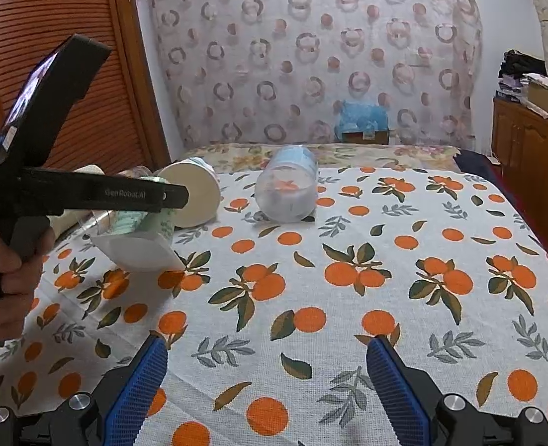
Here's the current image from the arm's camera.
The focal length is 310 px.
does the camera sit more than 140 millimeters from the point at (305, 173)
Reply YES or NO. YES
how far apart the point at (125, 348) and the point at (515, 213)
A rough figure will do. 386 millimeters
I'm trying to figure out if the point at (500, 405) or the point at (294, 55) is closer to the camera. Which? the point at (500, 405)
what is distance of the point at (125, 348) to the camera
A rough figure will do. 179 millimeters
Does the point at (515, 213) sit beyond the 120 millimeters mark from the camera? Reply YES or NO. YES
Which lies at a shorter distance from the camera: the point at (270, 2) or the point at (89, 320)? the point at (89, 320)
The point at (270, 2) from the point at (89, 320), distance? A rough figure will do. 2219 millimeters
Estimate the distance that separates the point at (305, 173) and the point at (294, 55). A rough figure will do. 1974 millimeters
